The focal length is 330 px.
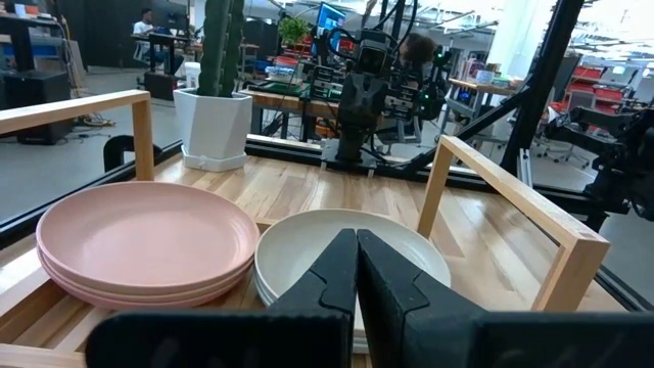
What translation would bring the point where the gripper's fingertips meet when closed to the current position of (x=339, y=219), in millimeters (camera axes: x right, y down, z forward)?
(4, 23, 317)

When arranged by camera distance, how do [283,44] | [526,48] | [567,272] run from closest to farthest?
[567,272] → [283,44] → [526,48]

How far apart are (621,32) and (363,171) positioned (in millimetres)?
5057

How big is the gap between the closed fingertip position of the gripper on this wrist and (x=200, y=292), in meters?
0.220

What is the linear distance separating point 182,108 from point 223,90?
8.3 cm

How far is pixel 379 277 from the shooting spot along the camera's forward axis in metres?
0.075

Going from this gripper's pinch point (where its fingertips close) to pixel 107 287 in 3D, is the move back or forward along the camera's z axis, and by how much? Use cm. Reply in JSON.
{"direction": "forward", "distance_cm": 14.2}

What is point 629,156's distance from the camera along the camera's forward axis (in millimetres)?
651

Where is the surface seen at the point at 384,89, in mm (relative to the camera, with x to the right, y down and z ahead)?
(96, -168, 572)

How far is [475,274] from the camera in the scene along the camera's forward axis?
0.441 meters

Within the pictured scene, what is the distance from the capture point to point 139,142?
41.8 centimetres

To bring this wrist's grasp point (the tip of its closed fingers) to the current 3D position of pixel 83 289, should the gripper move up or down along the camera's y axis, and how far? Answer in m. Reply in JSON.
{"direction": "down", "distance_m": 0.060}

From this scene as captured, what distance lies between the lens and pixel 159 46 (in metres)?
4.969

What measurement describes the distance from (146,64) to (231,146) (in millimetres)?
5458

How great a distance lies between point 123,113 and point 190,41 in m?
1.597

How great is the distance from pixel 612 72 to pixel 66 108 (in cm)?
559.6

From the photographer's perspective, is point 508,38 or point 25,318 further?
point 508,38

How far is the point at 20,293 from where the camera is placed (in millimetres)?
278

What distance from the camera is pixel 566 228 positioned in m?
0.197

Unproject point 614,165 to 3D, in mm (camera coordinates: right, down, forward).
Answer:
(586, -44, 672)

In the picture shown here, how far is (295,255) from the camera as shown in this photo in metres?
0.388

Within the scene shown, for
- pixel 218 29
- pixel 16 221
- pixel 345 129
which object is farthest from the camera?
pixel 345 129

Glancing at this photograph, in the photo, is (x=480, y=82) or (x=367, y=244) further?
(x=480, y=82)

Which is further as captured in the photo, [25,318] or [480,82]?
[480,82]

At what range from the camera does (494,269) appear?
1.503 feet

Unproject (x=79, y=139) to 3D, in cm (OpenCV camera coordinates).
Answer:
(-238.7, -44.9, 312.8)

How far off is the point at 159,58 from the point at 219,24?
17.470ft
